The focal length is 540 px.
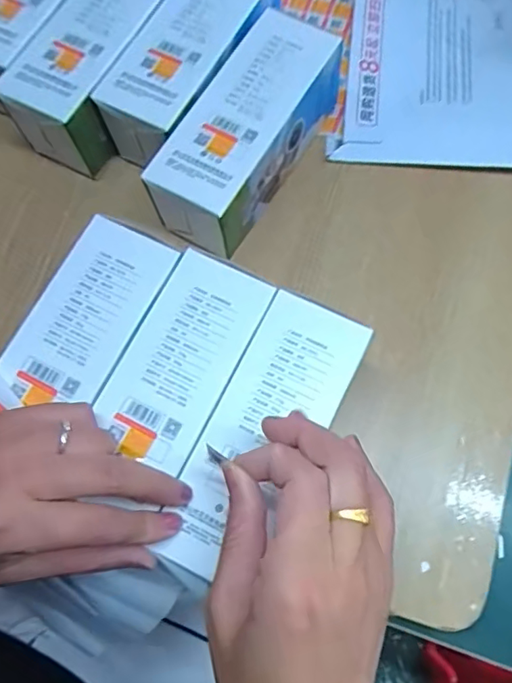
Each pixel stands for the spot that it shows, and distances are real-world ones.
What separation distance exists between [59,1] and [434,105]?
1.047ft

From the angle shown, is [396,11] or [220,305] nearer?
[220,305]

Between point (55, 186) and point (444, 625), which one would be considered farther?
point (55, 186)

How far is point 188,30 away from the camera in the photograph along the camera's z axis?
42.3 centimetres

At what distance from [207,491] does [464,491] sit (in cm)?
18.6

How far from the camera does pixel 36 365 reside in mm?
347

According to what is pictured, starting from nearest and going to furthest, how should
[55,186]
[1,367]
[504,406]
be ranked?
[1,367]
[504,406]
[55,186]

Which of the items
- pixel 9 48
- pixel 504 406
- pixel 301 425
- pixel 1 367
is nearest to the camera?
pixel 301 425

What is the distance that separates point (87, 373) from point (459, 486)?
0.871 feet

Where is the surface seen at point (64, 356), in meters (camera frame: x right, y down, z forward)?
(-0.122, 0.010, 0.349)

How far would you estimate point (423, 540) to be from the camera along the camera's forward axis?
36.7 cm

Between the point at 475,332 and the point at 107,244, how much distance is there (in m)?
0.28

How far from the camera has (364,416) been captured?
15.28 inches

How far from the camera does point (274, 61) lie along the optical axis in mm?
407

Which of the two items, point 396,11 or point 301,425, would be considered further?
point 396,11

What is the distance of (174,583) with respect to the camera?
0.34 m

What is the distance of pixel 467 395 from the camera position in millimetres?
393

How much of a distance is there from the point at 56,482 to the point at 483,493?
0.923 feet

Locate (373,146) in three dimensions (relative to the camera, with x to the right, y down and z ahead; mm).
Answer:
(101, -166, 455)

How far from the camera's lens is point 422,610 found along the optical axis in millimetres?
354

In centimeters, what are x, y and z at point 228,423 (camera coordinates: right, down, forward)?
(-1.6, 5.0, 32.8)

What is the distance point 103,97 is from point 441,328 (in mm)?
308

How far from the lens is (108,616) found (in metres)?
0.35
